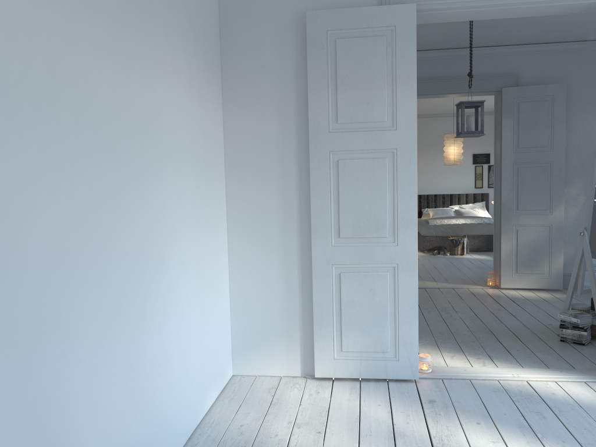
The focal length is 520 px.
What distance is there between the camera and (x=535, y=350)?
387cm

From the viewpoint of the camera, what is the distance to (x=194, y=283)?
276 cm

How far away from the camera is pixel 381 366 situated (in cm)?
332

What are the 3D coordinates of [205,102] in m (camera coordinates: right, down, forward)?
(-0.54, -0.76, 3.02)

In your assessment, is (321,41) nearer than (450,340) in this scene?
Yes

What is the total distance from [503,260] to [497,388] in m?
3.21

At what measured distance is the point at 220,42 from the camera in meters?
3.34

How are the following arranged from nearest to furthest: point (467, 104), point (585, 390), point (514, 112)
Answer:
1. point (585, 390)
2. point (467, 104)
3. point (514, 112)

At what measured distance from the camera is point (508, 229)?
6.04m

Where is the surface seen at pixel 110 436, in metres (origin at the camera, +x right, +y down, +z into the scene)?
(-0.67, 0.72, 1.83)

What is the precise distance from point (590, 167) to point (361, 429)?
4.80m

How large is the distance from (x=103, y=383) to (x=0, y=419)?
0.52 metres

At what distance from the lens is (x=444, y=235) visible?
9.56m

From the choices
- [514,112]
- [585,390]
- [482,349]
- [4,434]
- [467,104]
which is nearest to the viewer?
[4,434]

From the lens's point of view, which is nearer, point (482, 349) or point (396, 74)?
point (396, 74)

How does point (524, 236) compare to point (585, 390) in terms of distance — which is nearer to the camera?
point (585, 390)

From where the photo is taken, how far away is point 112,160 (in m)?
1.88

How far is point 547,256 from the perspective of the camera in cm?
596

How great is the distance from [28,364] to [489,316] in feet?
14.2

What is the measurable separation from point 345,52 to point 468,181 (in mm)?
9057

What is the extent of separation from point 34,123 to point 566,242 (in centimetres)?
605

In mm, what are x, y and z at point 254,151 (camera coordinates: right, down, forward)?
(-287, -532, 3374)

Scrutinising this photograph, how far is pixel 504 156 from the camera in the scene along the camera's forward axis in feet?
19.6
